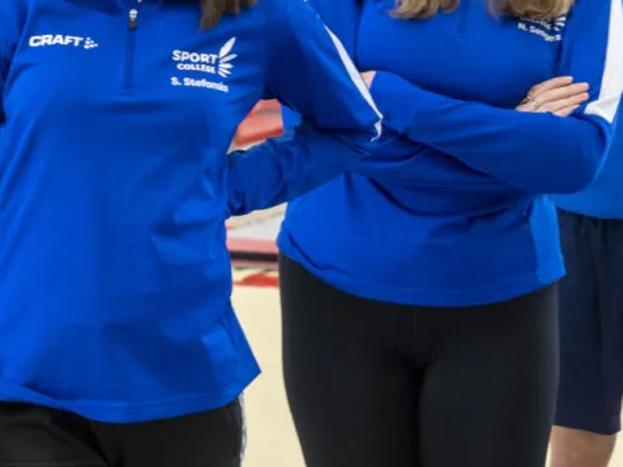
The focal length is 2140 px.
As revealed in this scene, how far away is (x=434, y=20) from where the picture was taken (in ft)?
8.49

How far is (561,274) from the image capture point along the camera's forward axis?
2.65m

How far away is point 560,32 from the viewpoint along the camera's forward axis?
2.60 meters

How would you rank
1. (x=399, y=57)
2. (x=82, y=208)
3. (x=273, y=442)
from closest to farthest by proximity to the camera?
1. (x=82, y=208)
2. (x=399, y=57)
3. (x=273, y=442)

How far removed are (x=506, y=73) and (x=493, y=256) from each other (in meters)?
0.22

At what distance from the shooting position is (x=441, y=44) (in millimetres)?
2577

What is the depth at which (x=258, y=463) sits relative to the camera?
4.59 metres

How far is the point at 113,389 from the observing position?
2.19 metres

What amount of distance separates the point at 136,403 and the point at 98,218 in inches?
7.6

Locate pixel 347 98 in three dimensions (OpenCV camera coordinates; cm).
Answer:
(4, -15, 241)

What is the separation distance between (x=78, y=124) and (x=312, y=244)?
47 cm

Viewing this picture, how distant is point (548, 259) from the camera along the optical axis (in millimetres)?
2633

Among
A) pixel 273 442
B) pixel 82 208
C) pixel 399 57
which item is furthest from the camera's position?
pixel 273 442

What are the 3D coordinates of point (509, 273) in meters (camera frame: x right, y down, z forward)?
(0.24, 0.05, 2.55)

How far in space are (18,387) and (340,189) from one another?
552 millimetres

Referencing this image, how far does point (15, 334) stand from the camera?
221 cm

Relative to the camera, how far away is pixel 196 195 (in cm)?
226

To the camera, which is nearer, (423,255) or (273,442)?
(423,255)

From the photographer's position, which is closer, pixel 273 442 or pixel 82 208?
pixel 82 208

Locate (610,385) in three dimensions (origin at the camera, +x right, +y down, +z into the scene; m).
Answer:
(0.44, 0.22, 3.13)

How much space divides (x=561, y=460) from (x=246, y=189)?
982mm

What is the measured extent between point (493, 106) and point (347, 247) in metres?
0.24
